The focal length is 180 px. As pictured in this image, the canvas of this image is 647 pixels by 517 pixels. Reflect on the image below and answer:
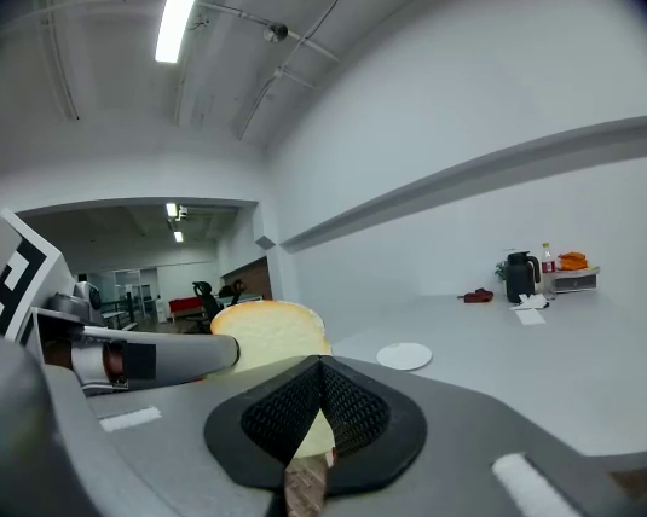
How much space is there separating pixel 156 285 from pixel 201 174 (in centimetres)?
510.0

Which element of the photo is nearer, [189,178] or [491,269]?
[491,269]

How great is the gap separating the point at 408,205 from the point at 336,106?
1113 mm

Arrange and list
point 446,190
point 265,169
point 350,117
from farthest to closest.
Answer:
point 265,169 > point 350,117 > point 446,190

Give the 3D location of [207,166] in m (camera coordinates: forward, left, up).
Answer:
(1.906, 1.436, 1.153)

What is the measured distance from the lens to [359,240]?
1.51m

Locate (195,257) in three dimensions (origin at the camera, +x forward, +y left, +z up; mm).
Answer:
(5383, 4287, 32)

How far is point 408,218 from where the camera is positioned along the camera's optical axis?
3.849 ft

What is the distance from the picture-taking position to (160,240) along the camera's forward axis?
4.73 metres

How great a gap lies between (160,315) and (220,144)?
5.57 m

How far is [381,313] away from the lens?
1381 mm

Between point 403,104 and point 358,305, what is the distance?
5.143 feet

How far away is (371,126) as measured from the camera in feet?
3.74

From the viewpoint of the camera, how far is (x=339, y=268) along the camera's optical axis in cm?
171.8

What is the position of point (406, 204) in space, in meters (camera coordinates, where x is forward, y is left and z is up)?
(1.168, -0.573, 0.371)

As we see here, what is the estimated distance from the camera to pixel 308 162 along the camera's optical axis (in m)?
1.71

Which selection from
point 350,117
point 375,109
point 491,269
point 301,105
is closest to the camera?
point 491,269

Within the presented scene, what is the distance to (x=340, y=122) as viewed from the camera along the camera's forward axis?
1357 mm

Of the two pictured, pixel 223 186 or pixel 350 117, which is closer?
pixel 350 117

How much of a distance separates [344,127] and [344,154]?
24.8 cm

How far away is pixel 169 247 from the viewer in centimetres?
491.4

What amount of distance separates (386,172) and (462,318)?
96.5 cm

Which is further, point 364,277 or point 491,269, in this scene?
point 364,277
